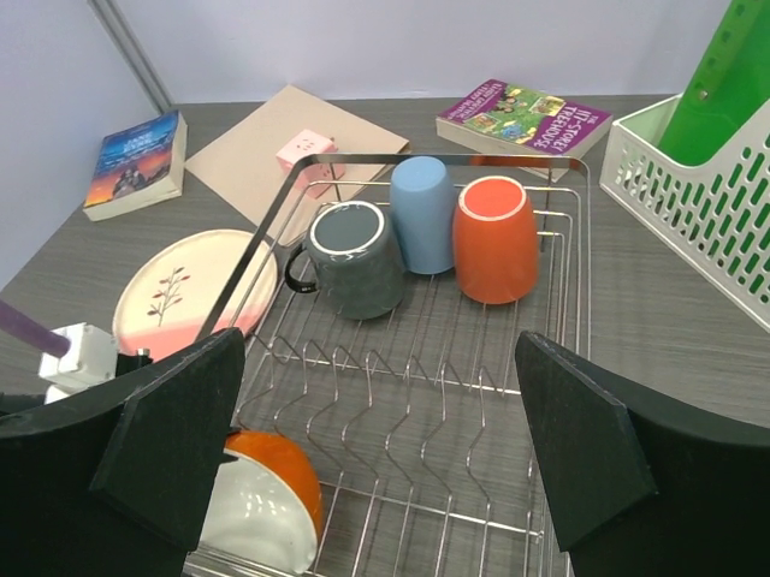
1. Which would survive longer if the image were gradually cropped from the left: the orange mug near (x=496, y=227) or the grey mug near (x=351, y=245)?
the orange mug
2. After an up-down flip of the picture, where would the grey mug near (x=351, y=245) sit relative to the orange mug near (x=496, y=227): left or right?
left
